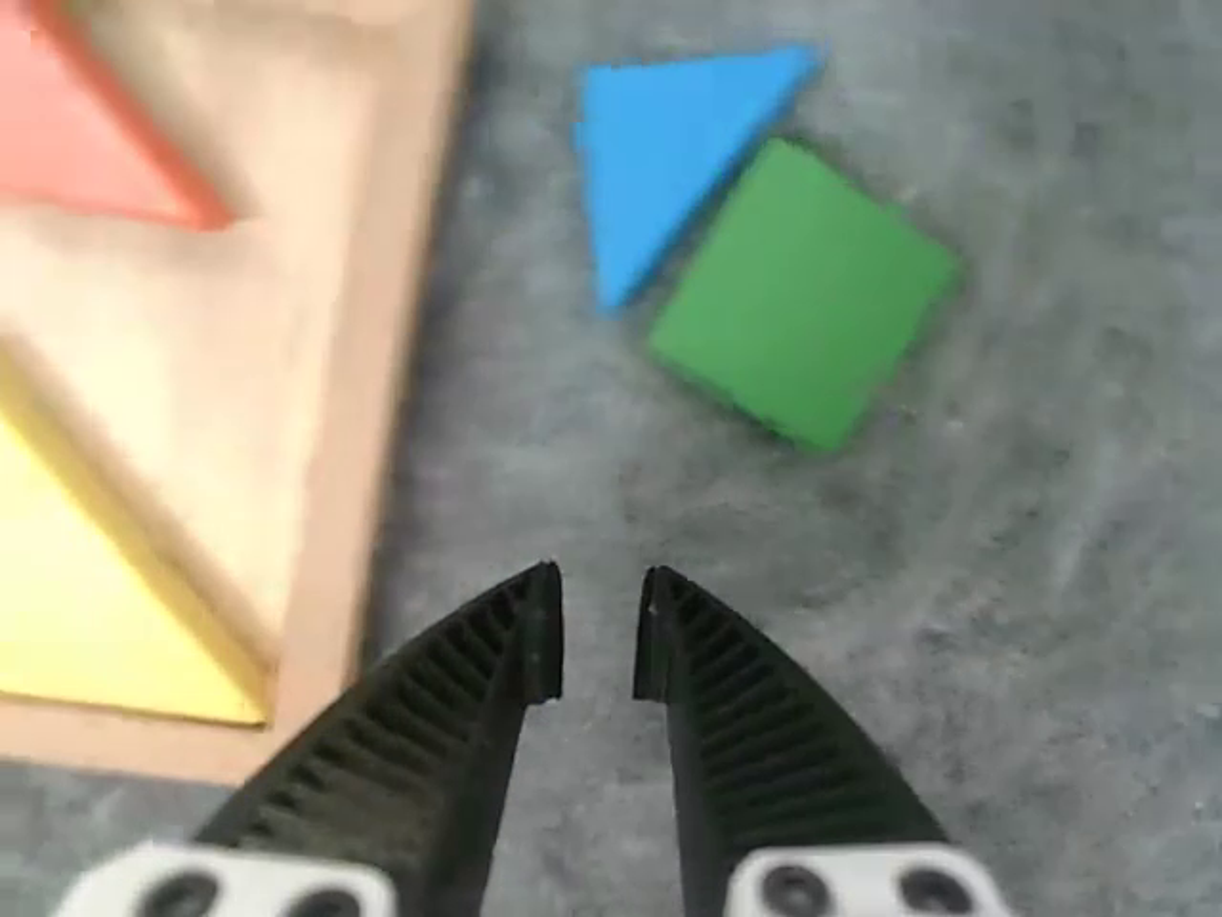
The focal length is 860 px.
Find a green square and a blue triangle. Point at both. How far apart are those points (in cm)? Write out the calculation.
Green square: pixel (799, 304), depth ≈ 13.0 cm
Blue triangle: pixel (669, 128), depth ≈ 12.3 cm
Gap across the image ≈ 3.1 cm
Depth gap = 13.0 − 12.3 = 0.7 cm
Distance = √(gap across the image² + depth gap²) = √(3.1² + 0.7²) = 3.2 cm
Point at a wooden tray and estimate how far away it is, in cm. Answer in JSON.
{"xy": [226, 363], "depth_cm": 12.9}
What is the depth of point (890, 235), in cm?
12.9
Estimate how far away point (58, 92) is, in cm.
11.9
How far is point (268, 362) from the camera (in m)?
0.13
